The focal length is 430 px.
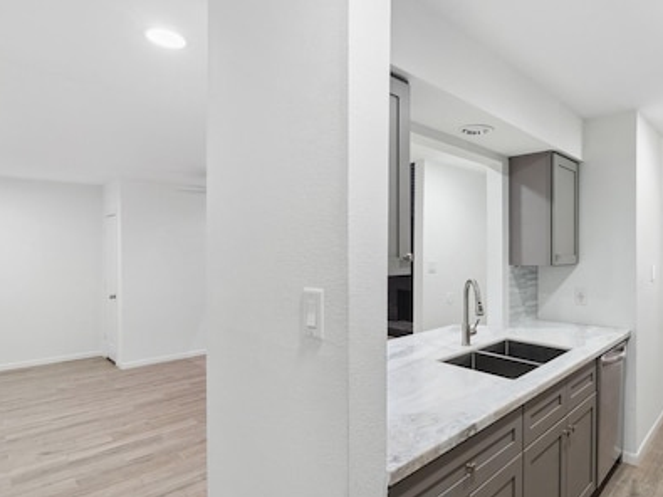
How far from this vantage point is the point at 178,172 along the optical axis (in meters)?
5.36

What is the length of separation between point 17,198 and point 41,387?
7.98ft

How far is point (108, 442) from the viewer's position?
145 inches

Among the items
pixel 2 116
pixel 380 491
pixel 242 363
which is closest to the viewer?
pixel 380 491

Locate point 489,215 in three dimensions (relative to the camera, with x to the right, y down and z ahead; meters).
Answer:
(1.23, -0.25, 3.13)

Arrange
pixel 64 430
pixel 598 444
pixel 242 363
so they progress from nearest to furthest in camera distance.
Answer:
pixel 242 363
pixel 598 444
pixel 64 430

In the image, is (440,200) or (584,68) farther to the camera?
(440,200)

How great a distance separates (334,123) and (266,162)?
0.32m

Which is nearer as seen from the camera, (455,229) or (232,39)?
(232,39)

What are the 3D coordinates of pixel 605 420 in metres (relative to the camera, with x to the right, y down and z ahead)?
(1.64, 1.03, 2.28)

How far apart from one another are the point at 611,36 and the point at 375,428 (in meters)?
2.02

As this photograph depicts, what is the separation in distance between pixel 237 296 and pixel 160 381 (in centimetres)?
447

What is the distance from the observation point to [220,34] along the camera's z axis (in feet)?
4.94

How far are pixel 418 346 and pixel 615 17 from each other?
186 centimetres

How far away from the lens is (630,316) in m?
2.67

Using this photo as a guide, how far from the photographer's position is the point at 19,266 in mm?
6125

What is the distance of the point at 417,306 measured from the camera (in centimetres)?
429

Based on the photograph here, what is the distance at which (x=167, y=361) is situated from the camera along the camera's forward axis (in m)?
6.24

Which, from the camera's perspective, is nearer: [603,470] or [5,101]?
[603,470]

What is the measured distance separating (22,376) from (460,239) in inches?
214

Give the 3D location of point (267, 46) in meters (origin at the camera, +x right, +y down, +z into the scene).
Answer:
(-0.16, -0.56, 1.25)

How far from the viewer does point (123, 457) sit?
3.38 meters

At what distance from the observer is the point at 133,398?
15.5 ft
